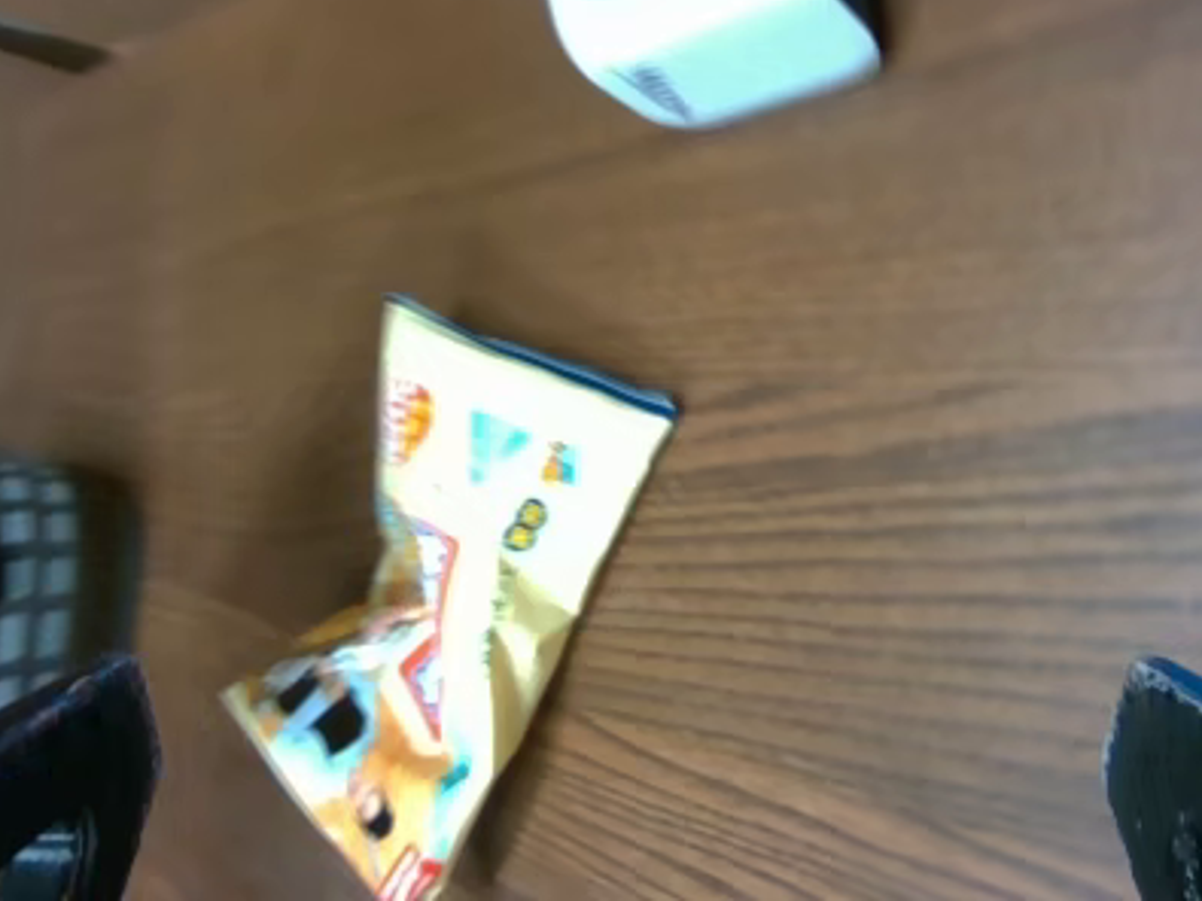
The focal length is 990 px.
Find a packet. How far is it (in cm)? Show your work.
Location: (381, 719)
Edges: (331, 838), (533, 355)
Span in pixels = sqrt((533 - 331)^2 + (838 - 355)^2) = 524 px
Physical span ≈ 19.2 cm
Distance = focal length * physical span / span in pixels = 990 * 19.2 / 524 = 36.3 cm
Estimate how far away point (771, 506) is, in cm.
31.2
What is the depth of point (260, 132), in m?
0.579
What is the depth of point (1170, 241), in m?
0.242
